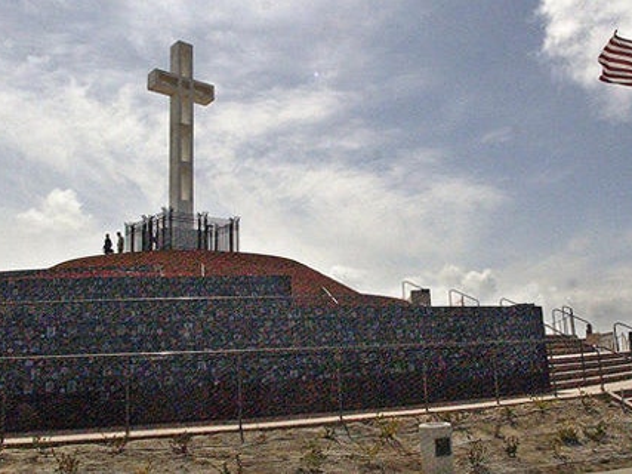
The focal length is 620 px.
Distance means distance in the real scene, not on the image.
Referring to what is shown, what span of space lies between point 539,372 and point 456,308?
234cm

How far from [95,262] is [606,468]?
15.7 m

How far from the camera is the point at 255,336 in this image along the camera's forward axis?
12197 millimetres

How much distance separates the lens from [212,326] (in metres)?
12.1

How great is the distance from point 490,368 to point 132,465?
7.91m

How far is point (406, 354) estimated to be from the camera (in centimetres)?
1268

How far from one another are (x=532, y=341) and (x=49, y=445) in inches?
369

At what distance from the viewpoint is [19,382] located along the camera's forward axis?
10.7 m

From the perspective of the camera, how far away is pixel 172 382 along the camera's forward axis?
36.4 feet

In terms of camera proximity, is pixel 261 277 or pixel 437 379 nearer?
pixel 437 379

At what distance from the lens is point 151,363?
36.6 ft

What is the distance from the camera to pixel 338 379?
11109 mm

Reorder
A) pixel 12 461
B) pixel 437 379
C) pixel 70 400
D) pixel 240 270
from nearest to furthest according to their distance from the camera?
pixel 12 461, pixel 70 400, pixel 437 379, pixel 240 270

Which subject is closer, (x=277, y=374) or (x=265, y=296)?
(x=277, y=374)

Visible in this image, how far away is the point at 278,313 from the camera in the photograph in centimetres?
1250

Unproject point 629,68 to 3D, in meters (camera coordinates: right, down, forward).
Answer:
(6.99, -3.74, 13.48)

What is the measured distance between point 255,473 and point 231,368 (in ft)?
9.46

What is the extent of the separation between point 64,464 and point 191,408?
2.83 meters

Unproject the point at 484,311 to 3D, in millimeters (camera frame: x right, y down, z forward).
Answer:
(3942, 1748, 14253)

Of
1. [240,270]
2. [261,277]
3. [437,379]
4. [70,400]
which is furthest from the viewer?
[240,270]

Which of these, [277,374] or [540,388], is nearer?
[277,374]

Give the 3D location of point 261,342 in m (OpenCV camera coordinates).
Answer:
(-1.08, 2.09, 12.20)

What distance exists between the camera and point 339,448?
9.46 meters
